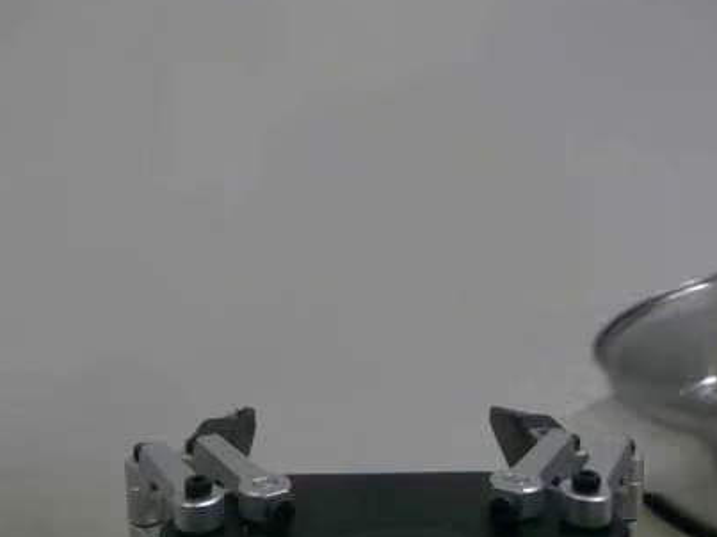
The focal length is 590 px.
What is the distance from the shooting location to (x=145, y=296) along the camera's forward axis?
0.597 m

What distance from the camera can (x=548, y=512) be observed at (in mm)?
152

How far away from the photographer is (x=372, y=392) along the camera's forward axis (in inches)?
24.38

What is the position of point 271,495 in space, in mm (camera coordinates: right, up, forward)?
(-23, -58, 148)

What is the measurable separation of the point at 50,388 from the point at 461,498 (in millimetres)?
562

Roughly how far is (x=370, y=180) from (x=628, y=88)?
28.8 cm

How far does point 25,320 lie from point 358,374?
13.74 inches

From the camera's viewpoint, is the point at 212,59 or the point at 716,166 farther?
the point at 716,166

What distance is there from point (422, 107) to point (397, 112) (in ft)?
0.086

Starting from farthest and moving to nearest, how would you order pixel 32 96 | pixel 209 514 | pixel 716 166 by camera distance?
pixel 716 166 > pixel 32 96 > pixel 209 514

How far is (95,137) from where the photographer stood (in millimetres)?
583

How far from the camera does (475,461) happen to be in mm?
632

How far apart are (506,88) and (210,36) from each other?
305mm

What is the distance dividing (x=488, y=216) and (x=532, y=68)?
158mm

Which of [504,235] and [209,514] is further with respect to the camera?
[504,235]

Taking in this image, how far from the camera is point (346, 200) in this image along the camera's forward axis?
605 mm

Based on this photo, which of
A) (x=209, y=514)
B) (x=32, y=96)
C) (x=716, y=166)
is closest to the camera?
(x=209, y=514)

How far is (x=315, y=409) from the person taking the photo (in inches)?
24.26

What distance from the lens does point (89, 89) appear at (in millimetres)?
580

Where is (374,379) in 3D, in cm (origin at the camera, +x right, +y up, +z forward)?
(1.6, -11.8, 61.9)

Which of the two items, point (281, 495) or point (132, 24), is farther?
point (132, 24)

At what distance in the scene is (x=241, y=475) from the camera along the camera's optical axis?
15.8 centimetres

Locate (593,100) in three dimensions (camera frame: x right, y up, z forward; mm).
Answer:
(245, 175, 618)
